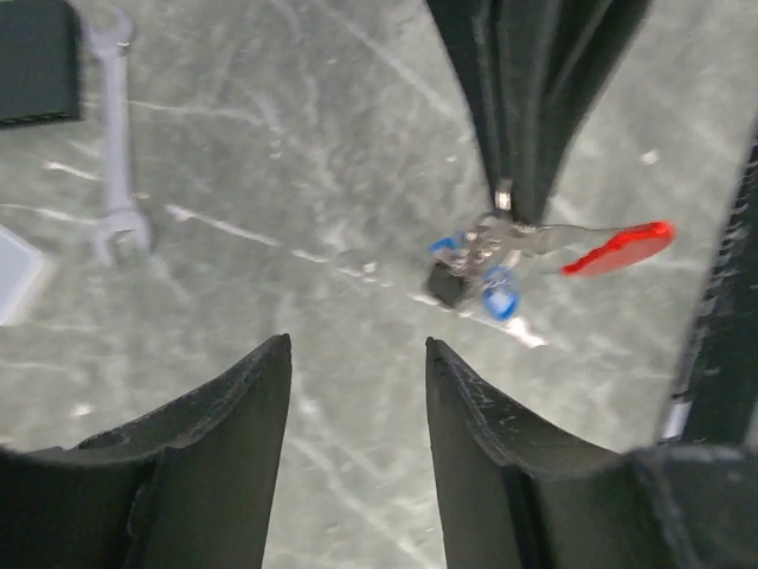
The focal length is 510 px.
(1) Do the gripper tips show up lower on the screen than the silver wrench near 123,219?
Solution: Yes
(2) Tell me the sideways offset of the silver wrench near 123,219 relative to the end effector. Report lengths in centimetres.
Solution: Left: 20.5 centimeters
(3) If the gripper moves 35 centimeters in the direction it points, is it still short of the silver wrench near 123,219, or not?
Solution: No
